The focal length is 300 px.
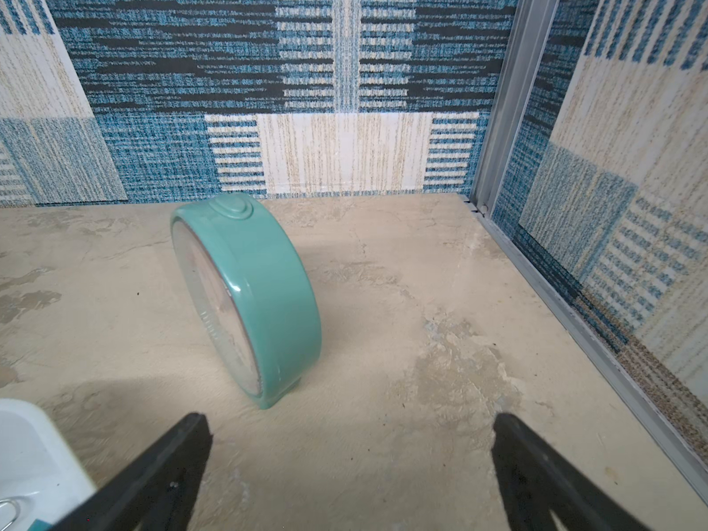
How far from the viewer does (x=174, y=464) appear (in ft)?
0.257

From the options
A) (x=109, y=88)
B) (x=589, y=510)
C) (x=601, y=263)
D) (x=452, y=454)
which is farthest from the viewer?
(x=109, y=88)

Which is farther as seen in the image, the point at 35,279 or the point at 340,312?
the point at 35,279

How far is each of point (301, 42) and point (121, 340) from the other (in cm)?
37.6

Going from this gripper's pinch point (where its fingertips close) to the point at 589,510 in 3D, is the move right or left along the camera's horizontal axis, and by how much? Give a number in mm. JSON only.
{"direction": "right", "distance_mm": 48}

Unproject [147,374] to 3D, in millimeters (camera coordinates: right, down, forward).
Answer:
(-160, 79, 229)

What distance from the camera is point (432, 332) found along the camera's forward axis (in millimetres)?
267

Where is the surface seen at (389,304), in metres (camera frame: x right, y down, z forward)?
(0.034, 0.035, 0.291)

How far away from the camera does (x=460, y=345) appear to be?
0.258 metres

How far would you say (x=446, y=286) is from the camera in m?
0.313

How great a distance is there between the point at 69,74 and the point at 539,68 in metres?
0.592

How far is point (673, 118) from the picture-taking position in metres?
0.228

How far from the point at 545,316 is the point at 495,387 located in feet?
0.336

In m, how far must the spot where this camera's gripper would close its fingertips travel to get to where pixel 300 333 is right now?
0.074

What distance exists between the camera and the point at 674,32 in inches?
9.03

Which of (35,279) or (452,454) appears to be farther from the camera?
(35,279)

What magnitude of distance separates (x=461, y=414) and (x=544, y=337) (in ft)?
0.372

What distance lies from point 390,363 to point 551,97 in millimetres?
354

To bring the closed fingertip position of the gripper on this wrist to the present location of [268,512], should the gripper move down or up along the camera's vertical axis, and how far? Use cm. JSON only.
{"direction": "down", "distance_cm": 8.0}

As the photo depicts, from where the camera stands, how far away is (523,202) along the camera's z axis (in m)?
0.425

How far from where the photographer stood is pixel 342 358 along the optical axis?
0.801ft

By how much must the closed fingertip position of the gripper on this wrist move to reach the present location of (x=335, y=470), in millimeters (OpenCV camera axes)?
(-11, 68, 90)

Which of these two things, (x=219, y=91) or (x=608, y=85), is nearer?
(x=608, y=85)

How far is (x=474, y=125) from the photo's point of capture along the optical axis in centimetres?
45.8

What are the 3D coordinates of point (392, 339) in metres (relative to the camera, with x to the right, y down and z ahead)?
(0.033, 0.059, 0.260)

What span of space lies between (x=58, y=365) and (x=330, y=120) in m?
0.392

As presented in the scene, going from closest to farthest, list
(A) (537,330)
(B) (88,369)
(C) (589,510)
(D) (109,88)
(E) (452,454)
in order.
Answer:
(C) (589,510) → (E) (452,454) → (B) (88,369) → (A) (537,330) → (D) (109,88)
